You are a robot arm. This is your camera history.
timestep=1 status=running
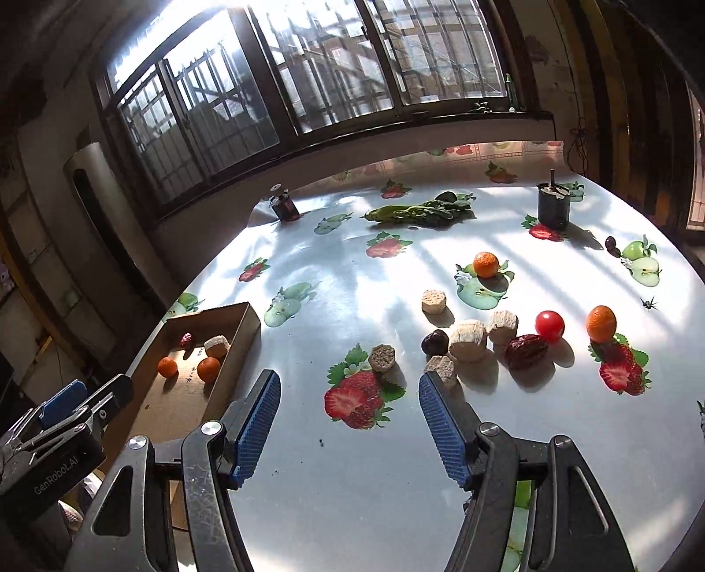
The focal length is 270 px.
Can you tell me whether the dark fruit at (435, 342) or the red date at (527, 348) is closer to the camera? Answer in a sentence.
The red date is closest.

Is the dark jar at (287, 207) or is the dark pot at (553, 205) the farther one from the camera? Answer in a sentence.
The dark jar, it's more distant.

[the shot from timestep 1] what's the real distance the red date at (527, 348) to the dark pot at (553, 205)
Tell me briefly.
approx 27.2 centimetres

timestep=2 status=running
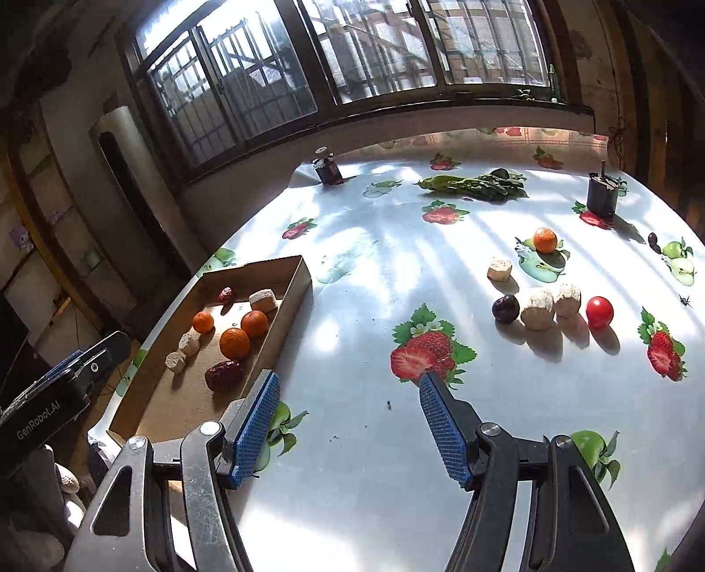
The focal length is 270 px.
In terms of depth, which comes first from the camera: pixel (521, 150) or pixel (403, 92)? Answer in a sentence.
Pixel (521, 150) is nearer.

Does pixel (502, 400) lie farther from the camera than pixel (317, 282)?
No.

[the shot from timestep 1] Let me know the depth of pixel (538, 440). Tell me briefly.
Estimated at 14.8 centimetres.

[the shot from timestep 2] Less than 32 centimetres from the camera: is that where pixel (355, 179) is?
No.

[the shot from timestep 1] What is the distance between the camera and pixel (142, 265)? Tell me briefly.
148.8 centimetres or so.

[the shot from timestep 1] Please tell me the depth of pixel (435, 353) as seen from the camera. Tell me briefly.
About 23.2 centimetres from the camera.

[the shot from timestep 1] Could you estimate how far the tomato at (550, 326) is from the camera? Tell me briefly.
Estimated at 19.3 centimetres.

